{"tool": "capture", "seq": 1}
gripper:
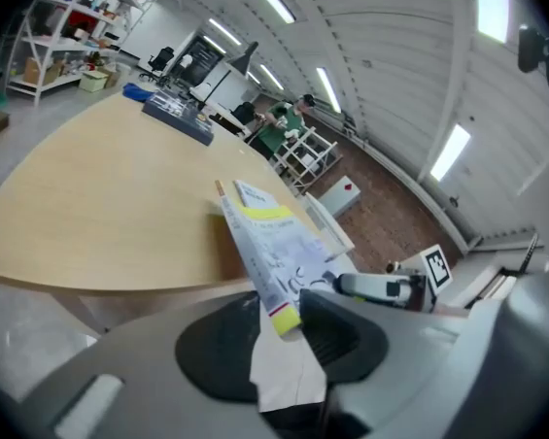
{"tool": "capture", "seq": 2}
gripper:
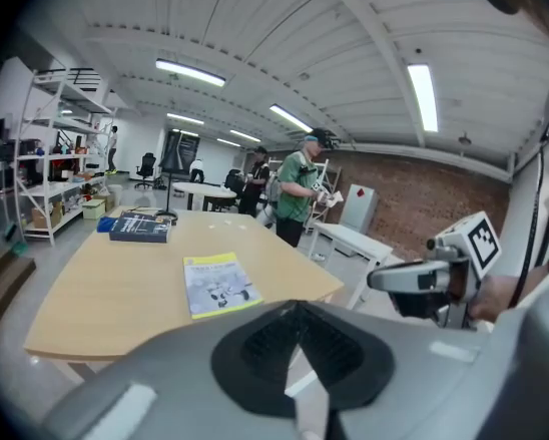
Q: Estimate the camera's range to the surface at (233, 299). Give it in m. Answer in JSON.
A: {"answer_m": 0.37}
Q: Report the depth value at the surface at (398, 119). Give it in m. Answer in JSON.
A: {"answer_m": 1.89}
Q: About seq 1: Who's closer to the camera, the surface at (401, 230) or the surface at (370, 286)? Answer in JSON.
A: {"answer": "surface at (370, 286)"}
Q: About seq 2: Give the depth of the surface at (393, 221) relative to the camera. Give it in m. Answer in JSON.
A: {"answer_m": 2.59}
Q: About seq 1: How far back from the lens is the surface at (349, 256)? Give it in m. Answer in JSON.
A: {"answer_m": 3.17}
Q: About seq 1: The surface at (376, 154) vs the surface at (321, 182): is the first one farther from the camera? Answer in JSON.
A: {"answer": false}
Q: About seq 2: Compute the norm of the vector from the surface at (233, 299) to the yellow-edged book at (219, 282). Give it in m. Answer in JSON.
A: {"answer_m": 0.07}
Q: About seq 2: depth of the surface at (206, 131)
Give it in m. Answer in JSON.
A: {"answer_m": 5.34}
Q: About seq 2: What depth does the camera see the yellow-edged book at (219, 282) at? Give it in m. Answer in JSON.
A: {"answer_m": 0.41}
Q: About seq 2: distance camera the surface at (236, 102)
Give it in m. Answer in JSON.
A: {"answer_m": 3.31}
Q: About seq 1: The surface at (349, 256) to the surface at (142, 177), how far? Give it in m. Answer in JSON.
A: {"answer_m": 3.70}
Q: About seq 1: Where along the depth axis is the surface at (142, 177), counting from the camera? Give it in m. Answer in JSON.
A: {"answer_m": 0.19}
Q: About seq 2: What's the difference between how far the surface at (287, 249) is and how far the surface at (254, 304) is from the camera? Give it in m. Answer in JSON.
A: {"answer_m": 0.44}
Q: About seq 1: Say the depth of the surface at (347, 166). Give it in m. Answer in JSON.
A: {"answer_m": 3.58}
